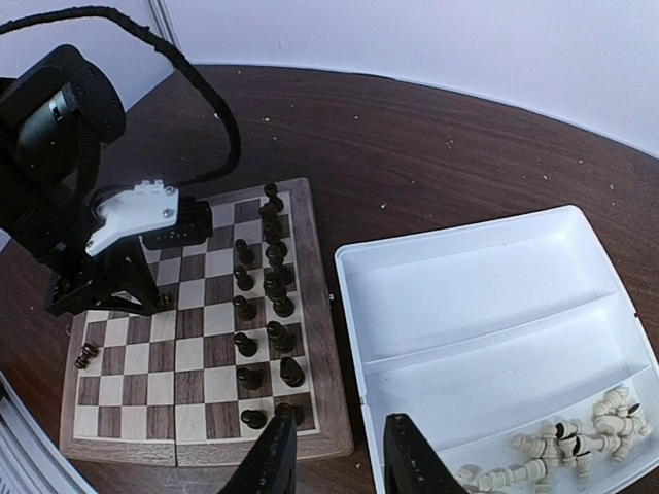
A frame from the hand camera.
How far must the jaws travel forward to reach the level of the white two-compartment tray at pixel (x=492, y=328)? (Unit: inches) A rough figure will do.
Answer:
The white two-compartment tray at pixel (x=492, y=328) is 7 in ahead.
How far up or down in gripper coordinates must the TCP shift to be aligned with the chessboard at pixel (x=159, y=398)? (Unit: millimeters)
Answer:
The gripper's vertical error to the chessboard at pixel (x=159, y=398), expressed in its own frame, is 139 mm down.
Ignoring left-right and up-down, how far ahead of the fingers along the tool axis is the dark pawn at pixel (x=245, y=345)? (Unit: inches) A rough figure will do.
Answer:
6 in or so.
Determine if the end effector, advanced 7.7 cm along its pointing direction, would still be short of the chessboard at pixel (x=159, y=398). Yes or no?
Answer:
yes
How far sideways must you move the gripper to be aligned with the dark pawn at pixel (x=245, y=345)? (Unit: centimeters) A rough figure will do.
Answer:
Roughly 7 cm to the left for the dark pawn at pixel (x=245, y=345).
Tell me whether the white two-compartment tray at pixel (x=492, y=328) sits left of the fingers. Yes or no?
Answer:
no
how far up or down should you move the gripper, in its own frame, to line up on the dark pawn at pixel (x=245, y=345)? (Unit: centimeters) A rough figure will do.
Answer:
In the gripper's frame, the vertical correction needed to align with the dark pawn at pixel (x=245, y=345) is 9 cm down.
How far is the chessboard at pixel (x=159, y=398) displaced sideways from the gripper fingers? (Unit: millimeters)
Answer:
For the chessboard at pixel (x=159, y=398): 154 mm to the left.
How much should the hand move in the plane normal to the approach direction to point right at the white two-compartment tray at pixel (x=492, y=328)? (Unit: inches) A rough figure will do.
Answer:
In the tool frame, pointing the fingers straight at the white two-compartment tray at pixel (x=492, y=328) calls for a shift of 6 in to the right and 4 in down.
